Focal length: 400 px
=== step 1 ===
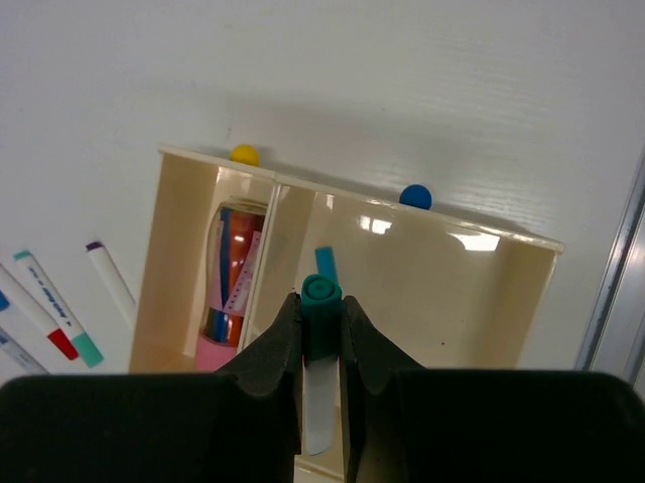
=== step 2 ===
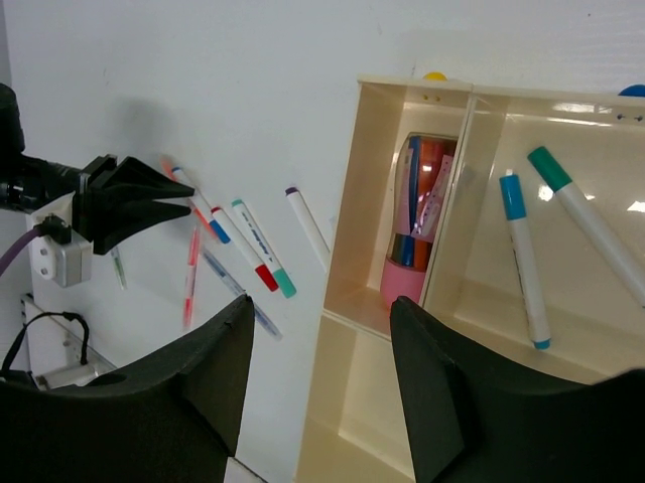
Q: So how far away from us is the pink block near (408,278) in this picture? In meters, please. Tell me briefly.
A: 0.283 meters or so.
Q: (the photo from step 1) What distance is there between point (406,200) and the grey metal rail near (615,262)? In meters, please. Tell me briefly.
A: 0.141 meters or so.
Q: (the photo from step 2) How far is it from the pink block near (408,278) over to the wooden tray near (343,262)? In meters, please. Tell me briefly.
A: Around 0.050 meters.
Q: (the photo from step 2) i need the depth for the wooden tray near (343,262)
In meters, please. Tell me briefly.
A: Depth: 0.299 meters.
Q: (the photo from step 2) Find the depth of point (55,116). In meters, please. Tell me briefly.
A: Close to 0.665 meters.
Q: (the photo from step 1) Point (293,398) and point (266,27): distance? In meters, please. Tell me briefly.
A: Somewhere around 0.272 meters.
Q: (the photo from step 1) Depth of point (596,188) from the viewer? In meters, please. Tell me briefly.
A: It's about 0.244 meters away.
